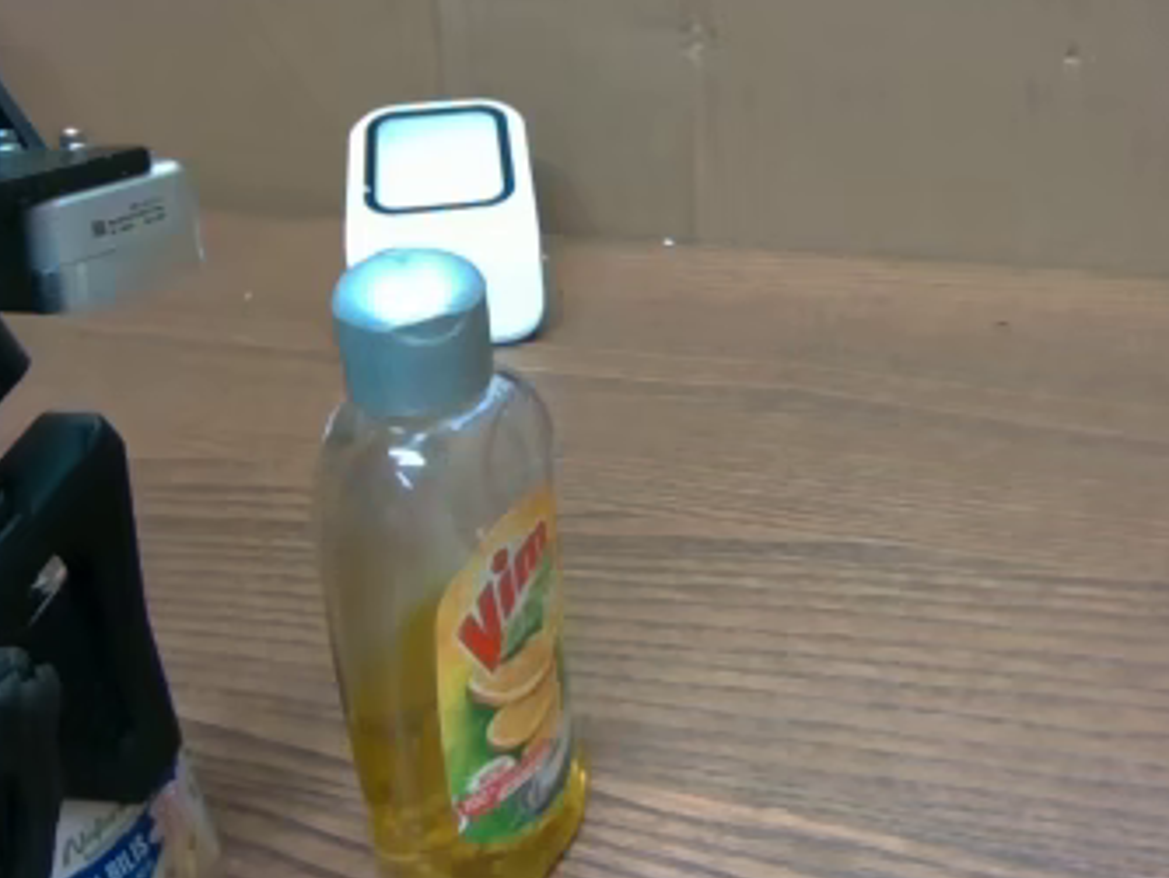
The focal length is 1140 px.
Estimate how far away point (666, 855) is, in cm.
29.2
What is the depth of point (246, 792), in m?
0.314
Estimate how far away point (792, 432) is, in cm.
47.3
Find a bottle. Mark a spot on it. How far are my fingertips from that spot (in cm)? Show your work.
Where the fingertips would meet: pixel (662, 716), depth ≈ 9.5 cm
Bottle: pixel (439, 529), depth ≈ 23.4 cm
Forward = object depth − fingertip depth = 23.4 − 9.5 = 13.9 cm
Right of the fingertips ≈ -4.6 cm
Down from the fingertips ≈ 1.3 cm
Straight-line distance = √(forward² + right² + down²) = √(13.9² + (-4.6)² + 1.3²) = 14.7 cm
